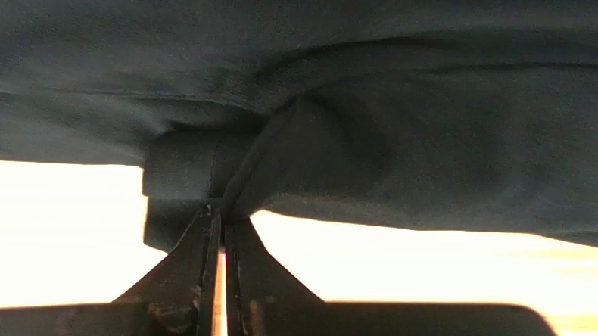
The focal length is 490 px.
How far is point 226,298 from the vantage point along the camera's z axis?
82mm

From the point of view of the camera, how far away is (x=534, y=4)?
118mm

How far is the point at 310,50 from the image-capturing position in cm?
12.6

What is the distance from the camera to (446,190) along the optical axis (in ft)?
0.487

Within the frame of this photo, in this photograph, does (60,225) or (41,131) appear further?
(60,225)

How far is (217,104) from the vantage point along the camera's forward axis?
0.459 feet

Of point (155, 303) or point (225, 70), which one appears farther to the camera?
point (225, 70)

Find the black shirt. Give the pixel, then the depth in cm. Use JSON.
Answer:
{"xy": [431, 116], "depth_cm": 14.2}

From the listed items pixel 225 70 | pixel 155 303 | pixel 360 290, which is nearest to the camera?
pixel 155 303

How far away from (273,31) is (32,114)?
7.9 centimetres

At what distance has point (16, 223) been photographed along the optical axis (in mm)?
207

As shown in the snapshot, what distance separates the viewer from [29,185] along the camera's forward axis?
186 mm

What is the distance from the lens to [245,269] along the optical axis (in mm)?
93

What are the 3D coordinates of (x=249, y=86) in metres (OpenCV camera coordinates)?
(-0.014, -0.023, 0.134)

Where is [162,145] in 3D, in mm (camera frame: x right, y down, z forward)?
(-41, -7, 143)

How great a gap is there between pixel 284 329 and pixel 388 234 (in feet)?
0.571

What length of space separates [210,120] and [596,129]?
106 millimetres
